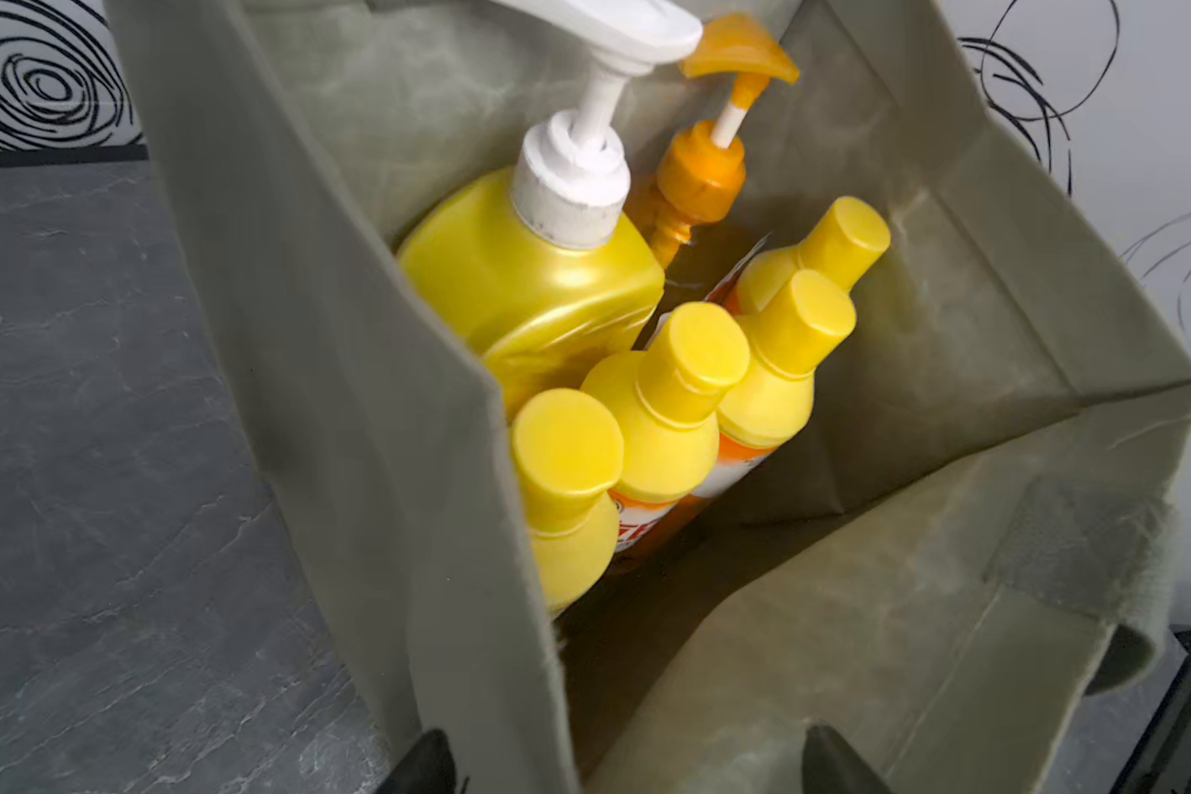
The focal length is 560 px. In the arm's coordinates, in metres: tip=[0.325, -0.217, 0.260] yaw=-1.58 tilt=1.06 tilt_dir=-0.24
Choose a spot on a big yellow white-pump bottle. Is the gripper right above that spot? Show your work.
Big yellow white-pump bottle: pixel (532, 285)
Spot straight below the gripper: (447, 777)
Offset right in the image: about -0.018 m (measured parallel to the ground, though from here the point appears right of the landing spot)
Offset up in the image: about 0.127 m
Image right, in the arm's axes = (cos(yaw), sin(yaw)) = (cos(-1.58), sin(-1.58)) = (-0.009, -1.000)
Image up, in the arm's axes = (-sin(yaw), cos(yaw)) = (1.000, -0.009)
Move = offset right * image right + offset up * image up = -0.018 * (-0.009, -1.000) + 0.127 * (1.000, -0.009) = (0.127, 0.017) m
Goal = tip + move = (0.325, -0.217) + (0.127, 0.017) = (0.452, -0.200) m
Distance to move = sqrt(0.127^2 + 0.017^2) = 0.128 m
Lined up (within 0.02 m)? 0.128 >= 0.02, so no
